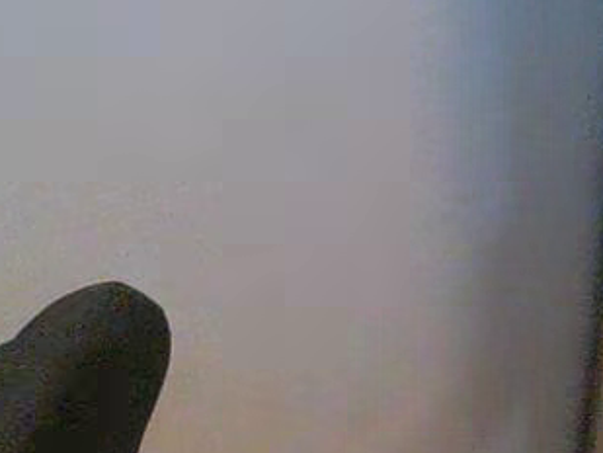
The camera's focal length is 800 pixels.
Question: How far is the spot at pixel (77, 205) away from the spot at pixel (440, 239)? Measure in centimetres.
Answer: 20 cm

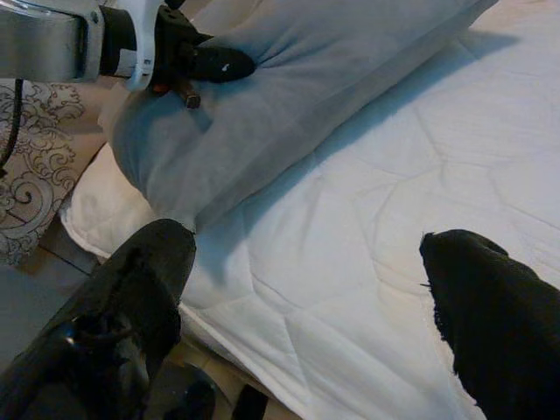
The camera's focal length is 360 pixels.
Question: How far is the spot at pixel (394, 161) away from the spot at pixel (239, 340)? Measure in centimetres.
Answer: 22 cm

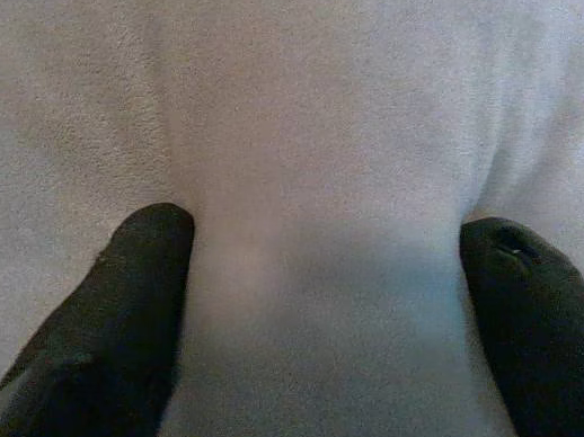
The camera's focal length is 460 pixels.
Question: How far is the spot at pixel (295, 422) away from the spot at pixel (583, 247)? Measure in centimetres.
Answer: 7 cm

